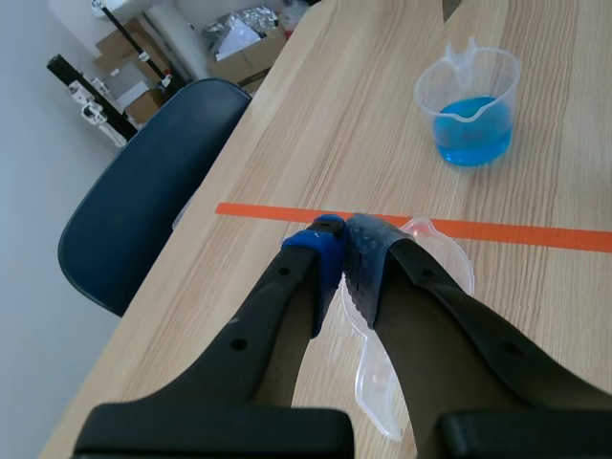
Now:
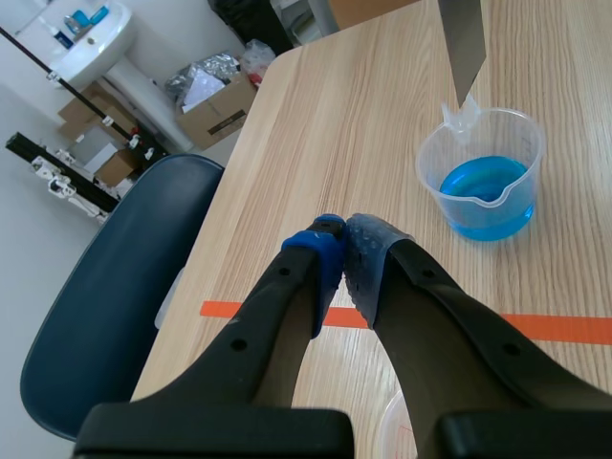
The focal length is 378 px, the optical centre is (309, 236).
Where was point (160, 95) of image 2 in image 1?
[195, 40]
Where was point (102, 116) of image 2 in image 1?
[139, 51]
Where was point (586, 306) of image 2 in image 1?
[532, 218]
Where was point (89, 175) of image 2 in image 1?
[120, 108]
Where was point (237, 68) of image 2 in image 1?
[275, 23]
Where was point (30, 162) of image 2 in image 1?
[67, 85]
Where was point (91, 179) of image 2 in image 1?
[121, 112]
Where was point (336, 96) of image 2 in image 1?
[362, 42]
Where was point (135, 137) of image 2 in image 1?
[168, 76]
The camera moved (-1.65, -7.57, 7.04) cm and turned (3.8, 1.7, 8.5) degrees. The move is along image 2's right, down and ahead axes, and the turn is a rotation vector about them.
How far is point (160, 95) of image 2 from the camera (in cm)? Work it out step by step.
In image 1: (195, 40)
Lens distortion: small
Without the rotation = (195, 40) rotated by (-3.8, -1.7, -8.5) degrees = (161, 88)
Parallax in y = 88 - 95 = -7 px, too small to triangulate
Depth by eye ≈ 225.7 cm
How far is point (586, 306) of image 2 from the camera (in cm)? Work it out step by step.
In image 1: (532, 218)
Lens distortion: small
Without the rotation = (532, 218) rotated by (-3.8, -1.7, -8.5) degrees = (513, 212)
Parallax in y = 212 - 306 = -94 px
Pixels from centre = 212 - 236 = -24 px
Depth = (focal length × move down - pixels from centre × move ahead) / parallax = (378 × (-7.57) - (-24) × 7.04) / (-94) = (-2861.46 - (-168.96)) / (-94) = -2692.5 / (-94) = 28.6 cm
